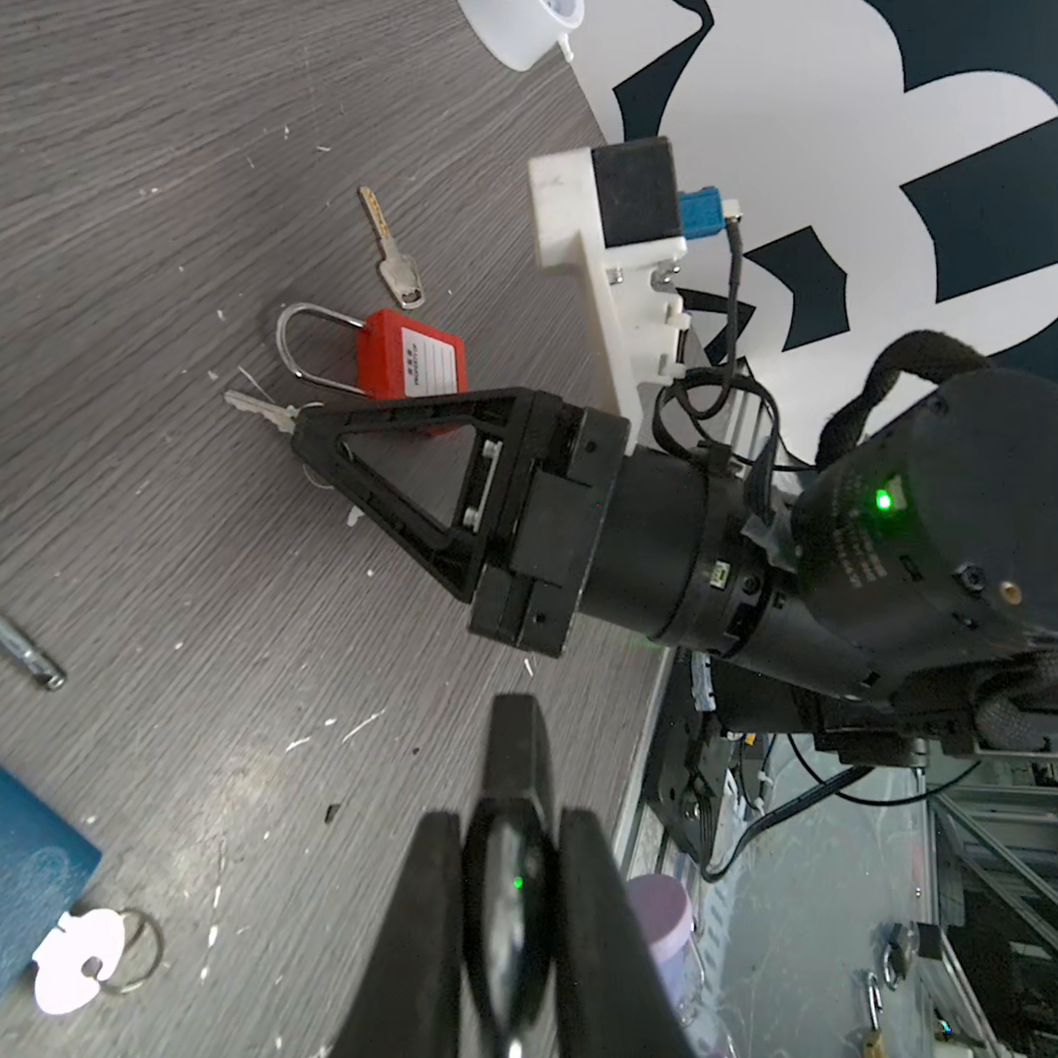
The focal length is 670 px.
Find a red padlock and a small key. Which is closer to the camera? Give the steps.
Red padlock: pixel (409, 356), depth ≈ 26.9 cm
Small key: pixel (395, 264), depth ≈ 30.0 cm
Compare the depths: 26.9 < 30.0
Closer to the camera: red padlock
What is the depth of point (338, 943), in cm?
21.7
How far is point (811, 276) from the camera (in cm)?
57.3
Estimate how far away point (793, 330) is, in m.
0.608
